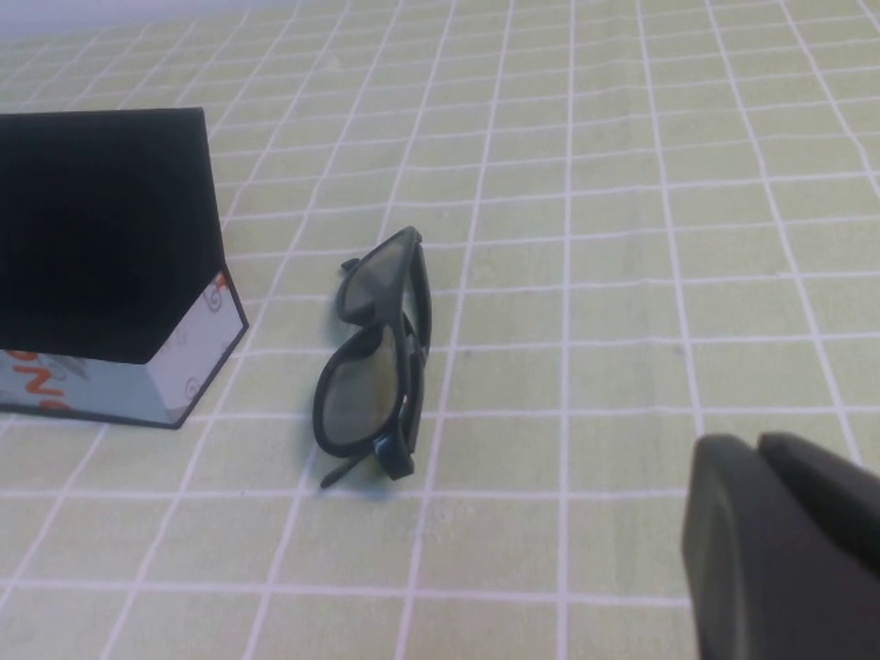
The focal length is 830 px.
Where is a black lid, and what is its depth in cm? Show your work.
Position in the image: (112, 244)
Edges: (112, 112), (112, 360)
Span in pixels = 360 - 112 = 248 px
Physical span ≈ 10.7 cm
Distance = focal length · physical span / span in pixels = 830 · 10.7 / 248 = 35.8 cm
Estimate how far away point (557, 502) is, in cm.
29.1
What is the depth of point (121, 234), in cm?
36.6
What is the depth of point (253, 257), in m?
0.448
